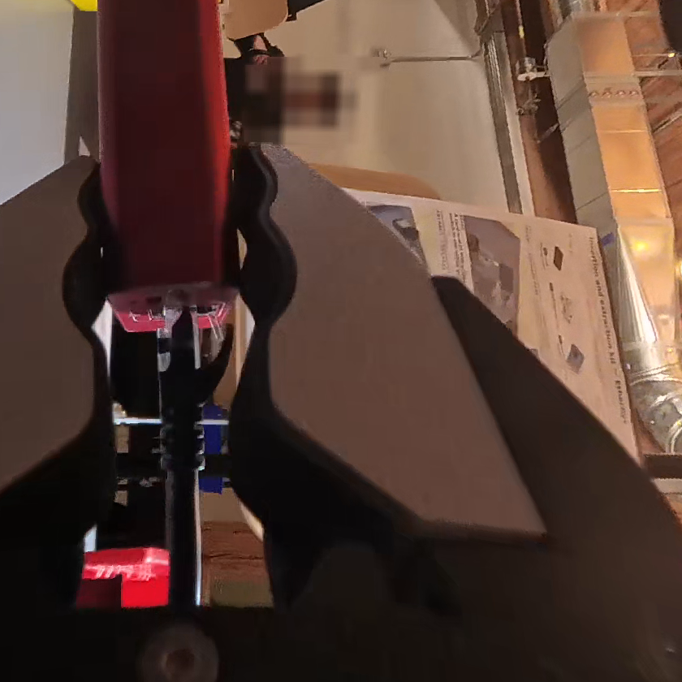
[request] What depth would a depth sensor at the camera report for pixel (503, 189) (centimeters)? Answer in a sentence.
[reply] Pixel (503, 189) has a depth from the camera of 520.0 centimetres.
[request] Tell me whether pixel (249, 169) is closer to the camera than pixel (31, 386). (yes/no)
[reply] No.
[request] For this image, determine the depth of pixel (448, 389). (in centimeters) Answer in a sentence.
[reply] The depth of pixel (448, 389) is 8.5 centimetres.
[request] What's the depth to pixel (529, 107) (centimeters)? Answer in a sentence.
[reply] Pixel (529, 107) lies at roughly 412.5 centimetres from the camera.
